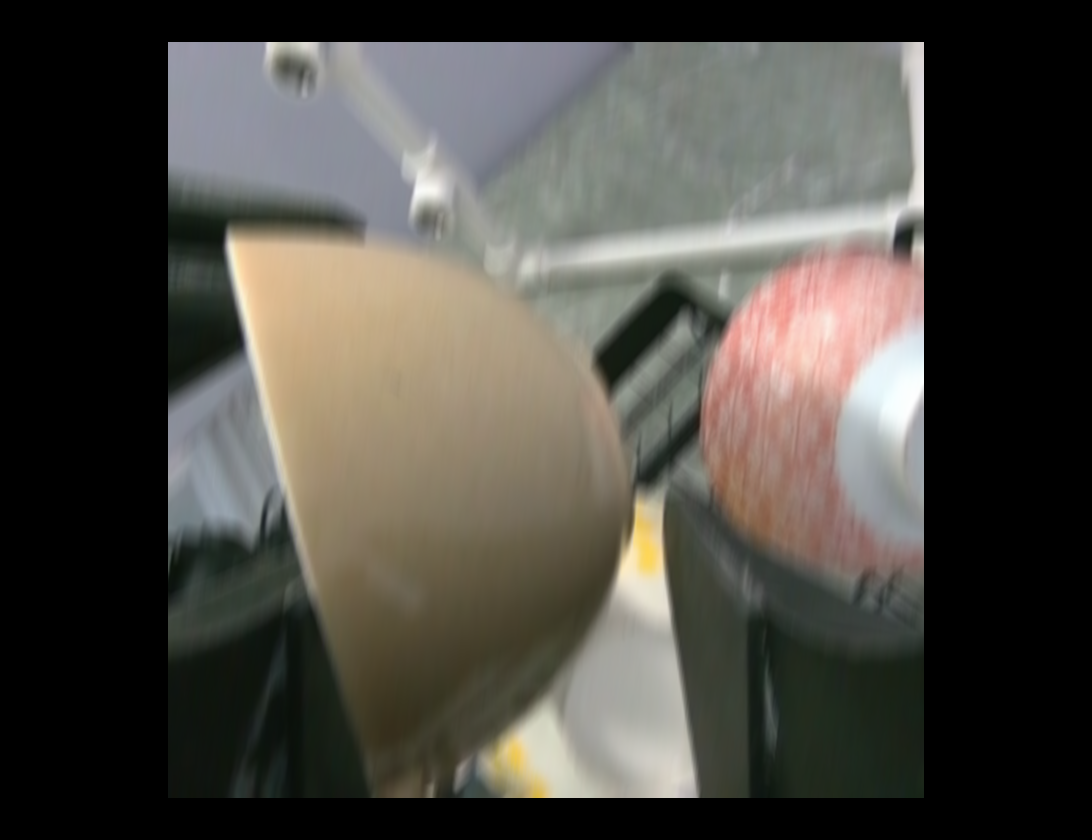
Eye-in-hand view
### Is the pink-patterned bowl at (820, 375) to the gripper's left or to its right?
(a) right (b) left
a

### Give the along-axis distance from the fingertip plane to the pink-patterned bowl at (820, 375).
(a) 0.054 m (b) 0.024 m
a

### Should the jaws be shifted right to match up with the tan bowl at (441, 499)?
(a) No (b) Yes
a

